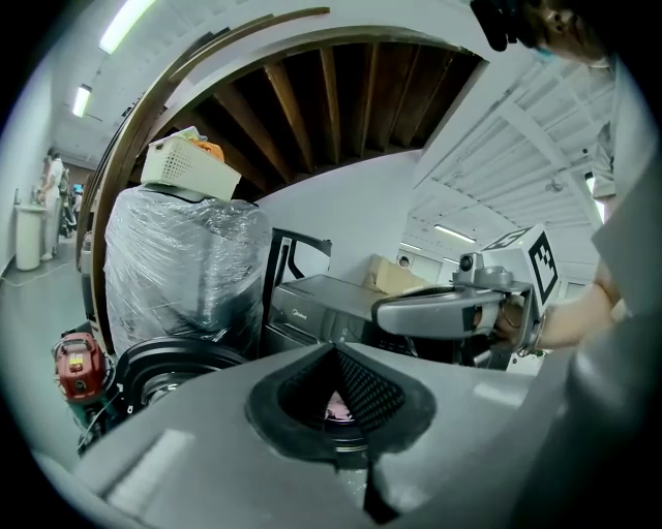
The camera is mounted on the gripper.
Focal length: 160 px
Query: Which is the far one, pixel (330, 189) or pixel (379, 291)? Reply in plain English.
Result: I think pixel (330, 189).
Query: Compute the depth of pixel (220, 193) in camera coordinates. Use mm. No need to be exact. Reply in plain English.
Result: The camera is 511mm from pixel (220, 193).
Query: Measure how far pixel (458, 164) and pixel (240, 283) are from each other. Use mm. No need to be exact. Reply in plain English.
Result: Roughly 2461mm.
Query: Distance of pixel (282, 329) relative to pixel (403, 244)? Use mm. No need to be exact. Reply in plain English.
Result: My estimate is 4659mm.
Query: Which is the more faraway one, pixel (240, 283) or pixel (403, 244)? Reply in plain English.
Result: Pixel (403, 244).
